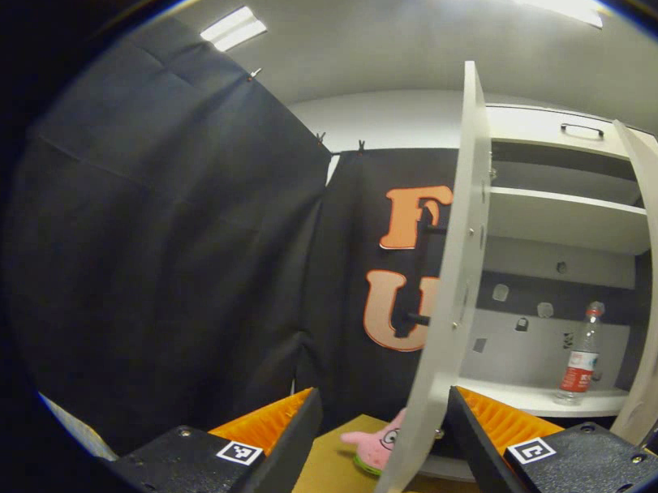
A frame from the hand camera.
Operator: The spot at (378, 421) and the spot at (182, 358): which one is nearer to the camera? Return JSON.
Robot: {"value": "spot at (182, 358)"}
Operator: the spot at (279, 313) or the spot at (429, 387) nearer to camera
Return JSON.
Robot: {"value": "spot at (429, 387)"}
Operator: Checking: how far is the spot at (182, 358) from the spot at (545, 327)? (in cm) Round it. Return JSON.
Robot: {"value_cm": 99}
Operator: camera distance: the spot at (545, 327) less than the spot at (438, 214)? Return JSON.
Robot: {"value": true}
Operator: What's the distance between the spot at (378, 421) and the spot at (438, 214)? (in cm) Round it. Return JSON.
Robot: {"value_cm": 98}
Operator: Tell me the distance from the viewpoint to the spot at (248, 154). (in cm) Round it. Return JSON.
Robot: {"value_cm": 79}
